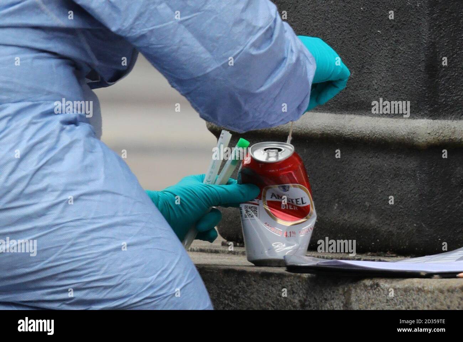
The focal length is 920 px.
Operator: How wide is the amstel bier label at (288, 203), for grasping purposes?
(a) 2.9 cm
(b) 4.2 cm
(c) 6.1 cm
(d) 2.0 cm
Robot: c
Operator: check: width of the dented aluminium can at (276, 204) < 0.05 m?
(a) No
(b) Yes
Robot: a
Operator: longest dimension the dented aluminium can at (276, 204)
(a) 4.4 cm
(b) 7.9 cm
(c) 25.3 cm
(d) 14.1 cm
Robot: d
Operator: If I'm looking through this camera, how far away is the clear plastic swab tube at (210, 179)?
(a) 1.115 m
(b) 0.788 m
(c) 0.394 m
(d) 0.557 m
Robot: a
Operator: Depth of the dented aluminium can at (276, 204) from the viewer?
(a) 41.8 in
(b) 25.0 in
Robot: a
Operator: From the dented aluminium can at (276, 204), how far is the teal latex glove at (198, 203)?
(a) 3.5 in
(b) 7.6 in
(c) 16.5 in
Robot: a
